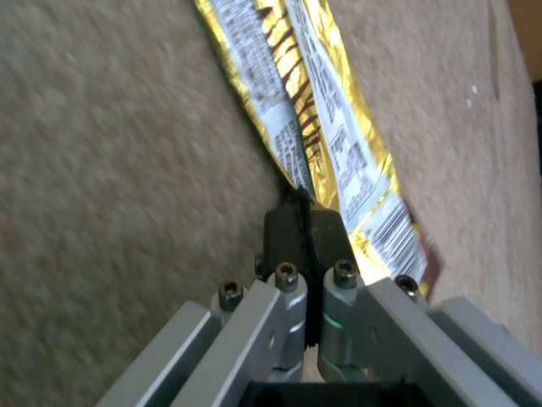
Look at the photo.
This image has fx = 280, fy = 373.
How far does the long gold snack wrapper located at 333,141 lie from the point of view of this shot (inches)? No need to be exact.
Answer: About 6 inches.
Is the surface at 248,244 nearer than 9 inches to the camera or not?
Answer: yes
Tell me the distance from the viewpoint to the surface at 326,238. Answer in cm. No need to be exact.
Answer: Close to 11 centimeters.
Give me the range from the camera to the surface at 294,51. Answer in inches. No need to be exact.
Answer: Roughly 5 inches from the viewpoint.
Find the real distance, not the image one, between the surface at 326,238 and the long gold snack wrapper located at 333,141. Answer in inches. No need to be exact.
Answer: The distance is about 2 inches.
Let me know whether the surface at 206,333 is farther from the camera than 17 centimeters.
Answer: no
